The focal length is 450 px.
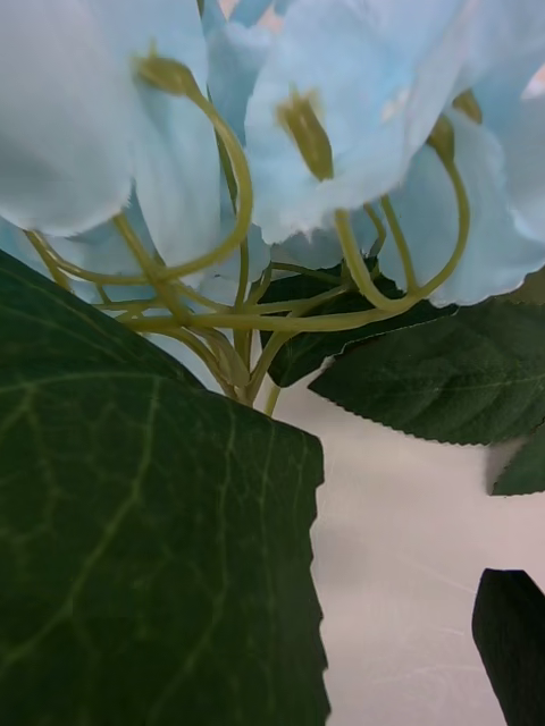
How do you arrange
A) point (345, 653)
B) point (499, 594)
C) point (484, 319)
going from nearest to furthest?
point (499, 594)
point (484, 319)
point (345, 653)

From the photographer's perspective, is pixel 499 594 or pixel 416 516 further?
pixel 416 516

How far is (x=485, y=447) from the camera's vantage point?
0.453ft

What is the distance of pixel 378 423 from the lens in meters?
0.14

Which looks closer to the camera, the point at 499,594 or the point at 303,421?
the point at 499,594

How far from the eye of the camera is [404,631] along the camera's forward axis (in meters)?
0.15

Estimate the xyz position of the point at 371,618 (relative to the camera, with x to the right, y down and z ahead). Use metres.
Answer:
(0.035, 0.084, 0.146)

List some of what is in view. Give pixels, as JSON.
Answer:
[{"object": "pale petals", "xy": [342, 126]}, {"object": "thin stalks", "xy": [243, 363]}, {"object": "big leaf", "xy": [149, 545]}]

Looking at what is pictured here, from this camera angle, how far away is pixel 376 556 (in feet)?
0.47

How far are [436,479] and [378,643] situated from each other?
0.06 metres

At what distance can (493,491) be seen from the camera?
0.14 m

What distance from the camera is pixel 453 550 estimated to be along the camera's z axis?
14.2 cm

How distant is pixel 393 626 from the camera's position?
0.15 metres

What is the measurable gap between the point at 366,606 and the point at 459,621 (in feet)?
0.10

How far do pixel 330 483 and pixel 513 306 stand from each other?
7.4cm

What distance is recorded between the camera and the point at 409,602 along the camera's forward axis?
5.71 inches

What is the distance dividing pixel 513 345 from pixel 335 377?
49 millimetres

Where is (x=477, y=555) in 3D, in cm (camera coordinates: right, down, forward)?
(6.8, 6.2, 14.2)
